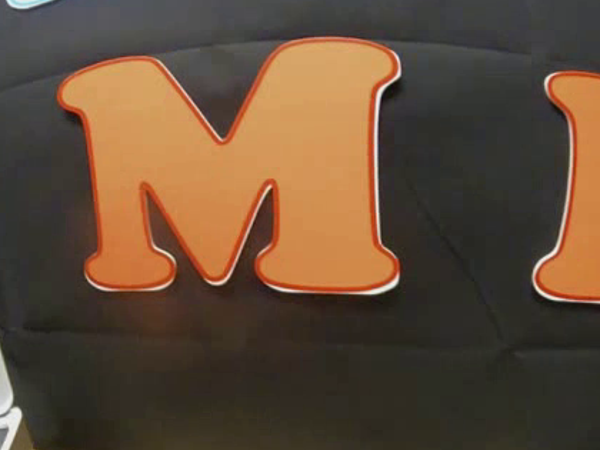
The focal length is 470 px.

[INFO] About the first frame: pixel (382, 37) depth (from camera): 17.8 in
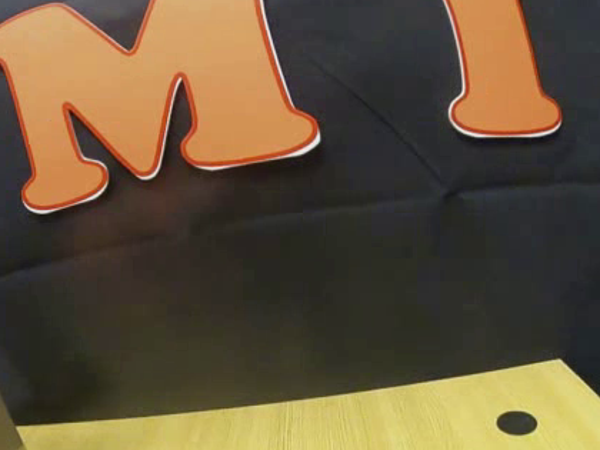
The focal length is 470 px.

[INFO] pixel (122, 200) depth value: 20.5 in
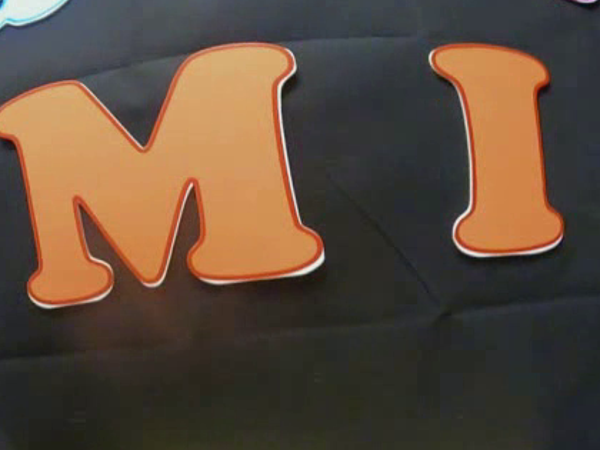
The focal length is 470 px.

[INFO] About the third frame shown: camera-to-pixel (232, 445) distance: 21.2 in
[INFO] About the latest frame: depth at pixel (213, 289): 20.3 in
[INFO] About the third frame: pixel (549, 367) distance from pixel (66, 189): 26.9 in
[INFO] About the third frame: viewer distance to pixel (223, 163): 19.8 in
